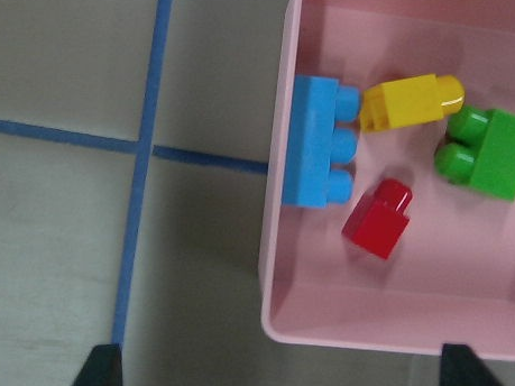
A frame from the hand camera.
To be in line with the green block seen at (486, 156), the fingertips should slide 162 millimeters to the right.
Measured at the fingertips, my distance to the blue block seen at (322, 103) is 236 millimeters.
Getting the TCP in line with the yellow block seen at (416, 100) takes 105 millimeters to the right and 79 millimeters up.
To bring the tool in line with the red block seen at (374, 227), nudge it right.
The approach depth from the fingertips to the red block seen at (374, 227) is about 221 millimeters.
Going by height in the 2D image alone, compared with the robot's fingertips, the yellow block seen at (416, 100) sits higher.
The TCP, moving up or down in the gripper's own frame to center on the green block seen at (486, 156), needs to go 38 millimeters up.
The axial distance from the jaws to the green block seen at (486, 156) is 226 millimeters.
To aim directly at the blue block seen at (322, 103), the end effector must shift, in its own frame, up.
